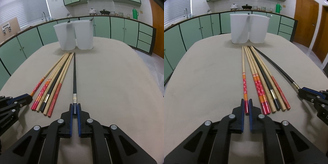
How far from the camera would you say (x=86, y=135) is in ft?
0.201

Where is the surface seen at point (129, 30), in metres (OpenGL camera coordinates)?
(1.181, 1.249, -1.280)

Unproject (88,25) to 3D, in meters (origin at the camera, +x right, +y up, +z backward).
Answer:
(0.027, 0.196, -0.215)

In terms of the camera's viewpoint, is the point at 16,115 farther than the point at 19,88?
No

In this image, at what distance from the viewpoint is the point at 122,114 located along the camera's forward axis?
0.110m

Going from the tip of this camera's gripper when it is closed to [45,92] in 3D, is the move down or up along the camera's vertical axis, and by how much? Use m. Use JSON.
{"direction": "up", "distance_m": 0.020}

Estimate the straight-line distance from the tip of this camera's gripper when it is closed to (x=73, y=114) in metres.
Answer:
0.020

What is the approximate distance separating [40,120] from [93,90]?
4.66 inches

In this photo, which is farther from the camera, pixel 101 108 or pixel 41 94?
pixel 41 94

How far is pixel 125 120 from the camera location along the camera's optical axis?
10.1 cm

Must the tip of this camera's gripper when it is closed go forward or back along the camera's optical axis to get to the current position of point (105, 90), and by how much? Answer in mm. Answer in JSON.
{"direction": "forward", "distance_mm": 21}

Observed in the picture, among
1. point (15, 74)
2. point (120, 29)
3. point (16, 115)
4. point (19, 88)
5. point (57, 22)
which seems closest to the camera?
point (16, 115)

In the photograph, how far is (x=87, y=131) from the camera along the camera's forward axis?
0.063 meters

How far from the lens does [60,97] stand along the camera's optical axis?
147 mm

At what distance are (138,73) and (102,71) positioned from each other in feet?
0.361

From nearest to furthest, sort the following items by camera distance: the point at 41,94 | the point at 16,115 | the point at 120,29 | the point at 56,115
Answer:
the point at 16,115, the point at 56,115, the point at 41,94, the point at 120,29

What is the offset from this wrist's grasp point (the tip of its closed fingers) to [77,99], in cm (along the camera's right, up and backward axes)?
(0.3, 1.1, -1.5)

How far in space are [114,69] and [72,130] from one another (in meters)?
0.172

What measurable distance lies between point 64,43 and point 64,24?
0.279 ft

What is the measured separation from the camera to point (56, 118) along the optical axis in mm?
116

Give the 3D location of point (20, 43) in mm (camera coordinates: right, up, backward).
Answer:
(-1040, 700, -909)

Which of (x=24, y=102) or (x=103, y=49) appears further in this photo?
(x=103, y=49)

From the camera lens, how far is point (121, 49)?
0.933ft

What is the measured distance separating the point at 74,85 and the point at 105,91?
0.064 meters

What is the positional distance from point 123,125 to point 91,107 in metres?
0.064

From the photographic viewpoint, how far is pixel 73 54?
273 millimetres

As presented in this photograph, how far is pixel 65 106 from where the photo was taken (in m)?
0.133
